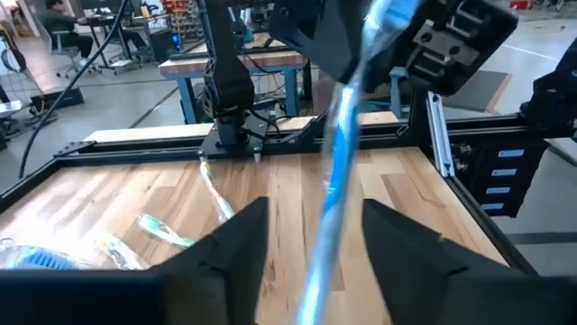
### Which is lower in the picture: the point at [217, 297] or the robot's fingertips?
In the picture, the point at [217, 297] appears lower than the robot's fingertips.

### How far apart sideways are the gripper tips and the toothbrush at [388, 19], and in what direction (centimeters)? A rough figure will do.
For the toothbrush at [388, 19]: 3 centimeters to the right.

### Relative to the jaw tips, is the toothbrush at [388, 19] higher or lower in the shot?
The toothbrush at [388, 19] is higher in the shot.

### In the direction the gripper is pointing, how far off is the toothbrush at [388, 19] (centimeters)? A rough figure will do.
The toothbrush at [388, 19] is 4 centimeters ahead.

